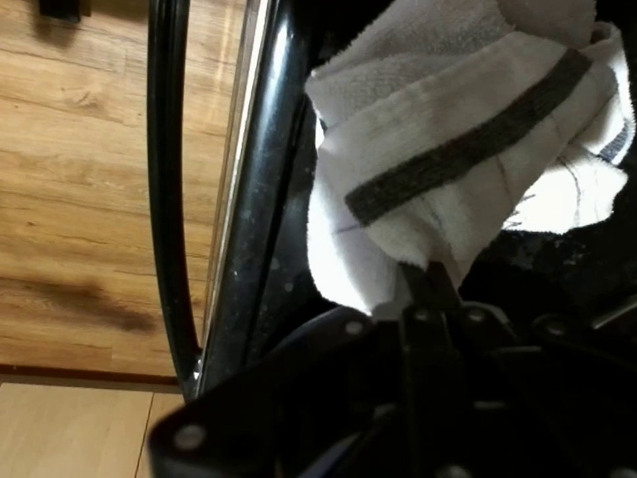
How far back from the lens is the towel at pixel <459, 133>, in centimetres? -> 17.1 centimetres
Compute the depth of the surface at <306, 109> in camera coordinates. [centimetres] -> 25.1 centimetres
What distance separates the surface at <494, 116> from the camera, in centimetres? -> 17.5 centimetres
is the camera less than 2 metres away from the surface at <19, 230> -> yes
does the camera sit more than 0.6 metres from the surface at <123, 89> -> yes
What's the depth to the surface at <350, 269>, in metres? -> 0.178 metres
